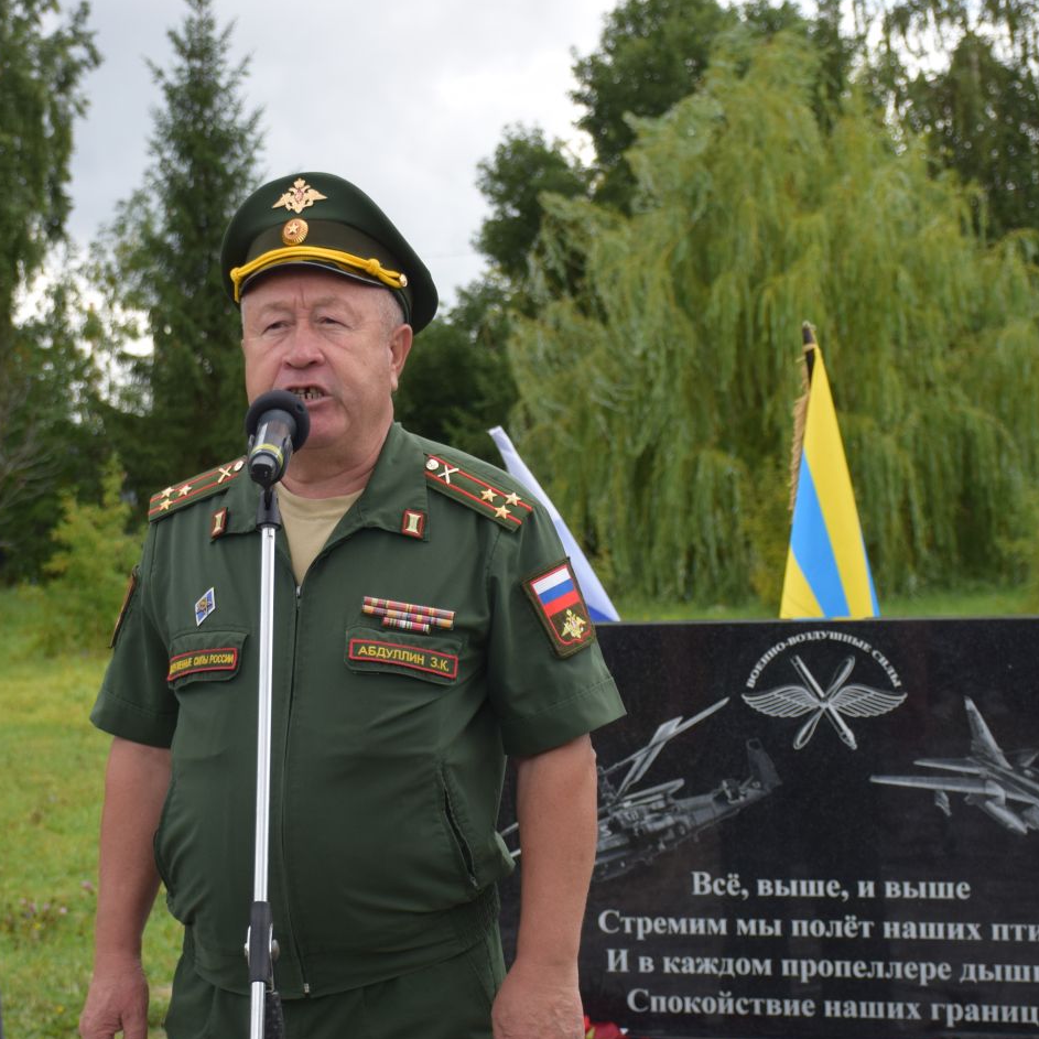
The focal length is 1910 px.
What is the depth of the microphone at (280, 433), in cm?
229.7
